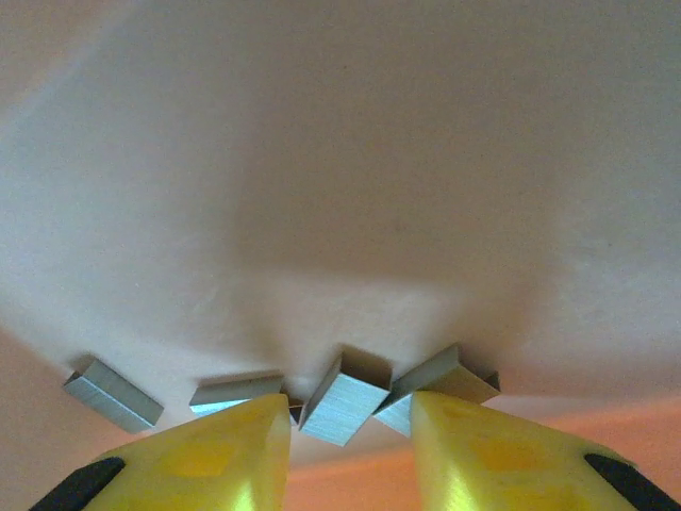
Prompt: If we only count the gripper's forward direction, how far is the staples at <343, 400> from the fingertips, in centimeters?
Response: 0.5

